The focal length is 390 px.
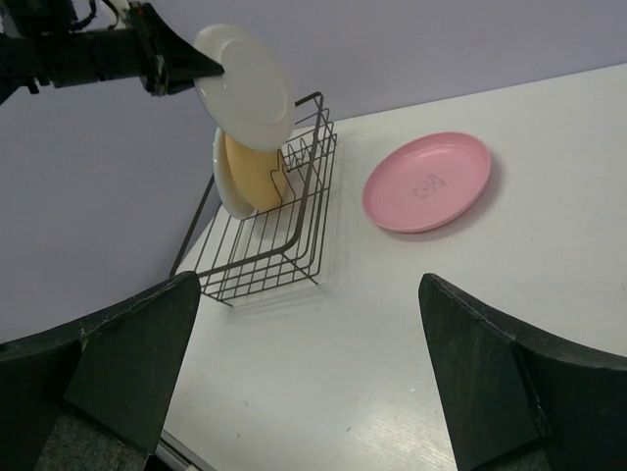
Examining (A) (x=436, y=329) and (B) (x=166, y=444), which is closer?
(A) (x=436, y=329)

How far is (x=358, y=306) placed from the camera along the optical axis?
52.1 cm

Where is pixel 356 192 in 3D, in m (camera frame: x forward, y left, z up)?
(0.680, -0.060, 0.071)

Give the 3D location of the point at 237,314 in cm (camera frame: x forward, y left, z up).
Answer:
(64.3, 14.1, -13.6)

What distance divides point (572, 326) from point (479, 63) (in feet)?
1.51

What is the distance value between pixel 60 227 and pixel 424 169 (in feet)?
2.22

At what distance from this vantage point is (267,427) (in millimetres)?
478

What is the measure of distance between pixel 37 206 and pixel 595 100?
92.2 cm

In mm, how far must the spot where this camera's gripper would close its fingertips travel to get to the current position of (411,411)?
316

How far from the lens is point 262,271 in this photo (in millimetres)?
682

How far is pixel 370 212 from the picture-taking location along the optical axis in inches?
23.75

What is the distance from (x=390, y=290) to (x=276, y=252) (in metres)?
0.16

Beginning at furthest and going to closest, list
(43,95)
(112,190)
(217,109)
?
1. (112,190)
2. (43,95)
3. (217,109)

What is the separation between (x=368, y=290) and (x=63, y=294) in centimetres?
59.6

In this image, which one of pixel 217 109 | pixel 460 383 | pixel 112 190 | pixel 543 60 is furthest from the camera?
pixel 112 190

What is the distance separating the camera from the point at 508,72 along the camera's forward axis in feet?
2.05

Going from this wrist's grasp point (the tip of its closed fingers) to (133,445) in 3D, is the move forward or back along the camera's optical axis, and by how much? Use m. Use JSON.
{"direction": "back", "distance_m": 0.049}

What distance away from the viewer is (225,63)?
0.55 m

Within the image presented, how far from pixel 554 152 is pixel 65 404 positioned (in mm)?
580

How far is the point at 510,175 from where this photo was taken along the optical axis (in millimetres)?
522

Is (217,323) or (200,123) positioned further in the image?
(200,123)

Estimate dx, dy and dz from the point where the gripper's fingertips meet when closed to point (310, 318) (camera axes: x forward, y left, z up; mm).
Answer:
(404, 12, -104)

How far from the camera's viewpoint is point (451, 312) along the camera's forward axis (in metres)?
0.11

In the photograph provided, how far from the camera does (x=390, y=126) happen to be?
75.6 centimetres

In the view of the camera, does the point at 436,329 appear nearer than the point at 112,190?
Yes

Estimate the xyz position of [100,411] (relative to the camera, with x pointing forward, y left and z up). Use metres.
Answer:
(0.085, 0.050, -0.040)

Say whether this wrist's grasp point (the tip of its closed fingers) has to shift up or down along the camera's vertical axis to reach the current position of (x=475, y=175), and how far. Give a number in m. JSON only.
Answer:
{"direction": "up", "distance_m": 0.101}
